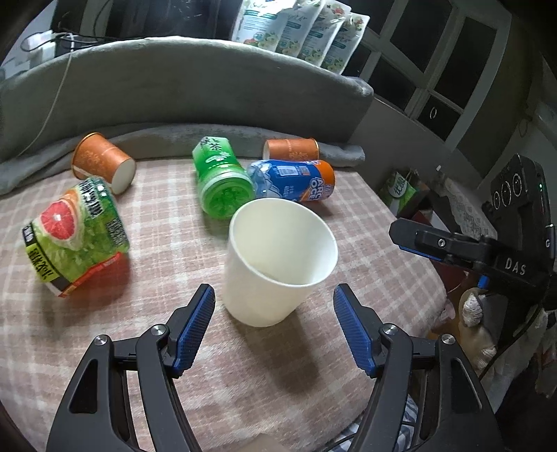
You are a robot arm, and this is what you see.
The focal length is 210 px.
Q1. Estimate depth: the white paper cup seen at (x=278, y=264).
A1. ~0.193 metres.

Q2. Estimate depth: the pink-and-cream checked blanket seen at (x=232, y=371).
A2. ~0.149 metres.

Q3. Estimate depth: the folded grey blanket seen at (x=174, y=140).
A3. ~0.289 metres.

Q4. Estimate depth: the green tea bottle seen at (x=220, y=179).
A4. ~0.213 metres.

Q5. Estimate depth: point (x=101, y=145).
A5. ~0.190 metres.

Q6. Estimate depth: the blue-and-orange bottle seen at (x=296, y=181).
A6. ~0.265 metres.

